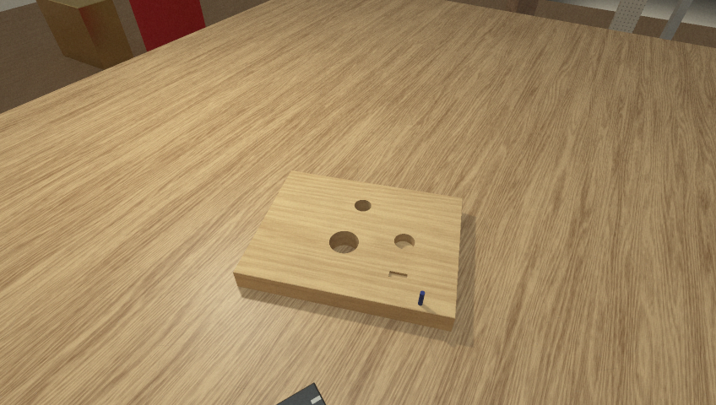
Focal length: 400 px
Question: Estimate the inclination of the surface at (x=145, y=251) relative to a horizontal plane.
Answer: approximately 0 degrees

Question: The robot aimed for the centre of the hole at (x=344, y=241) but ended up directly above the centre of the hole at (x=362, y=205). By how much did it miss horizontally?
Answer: approximately 0.059 meters

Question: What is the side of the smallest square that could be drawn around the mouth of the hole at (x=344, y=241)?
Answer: approximately 0.031 meters

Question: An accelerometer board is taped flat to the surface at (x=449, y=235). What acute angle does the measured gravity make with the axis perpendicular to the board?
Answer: approximately 0 degrees

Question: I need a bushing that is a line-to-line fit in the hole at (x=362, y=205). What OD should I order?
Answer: approximately 0.019 meters

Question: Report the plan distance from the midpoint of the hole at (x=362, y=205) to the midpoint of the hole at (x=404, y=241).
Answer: approximately 0.069 meters

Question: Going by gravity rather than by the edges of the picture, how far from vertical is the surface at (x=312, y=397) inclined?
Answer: approximately 90 degrees

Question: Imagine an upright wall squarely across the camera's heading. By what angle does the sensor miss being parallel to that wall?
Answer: approximately 43 degrees

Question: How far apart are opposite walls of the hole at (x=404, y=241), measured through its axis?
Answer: approximately 0.022 meters

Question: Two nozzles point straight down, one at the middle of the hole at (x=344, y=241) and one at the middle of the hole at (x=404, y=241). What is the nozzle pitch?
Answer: approximately 0.063 meters

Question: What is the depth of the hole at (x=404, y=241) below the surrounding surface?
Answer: approximately 0.012 meters

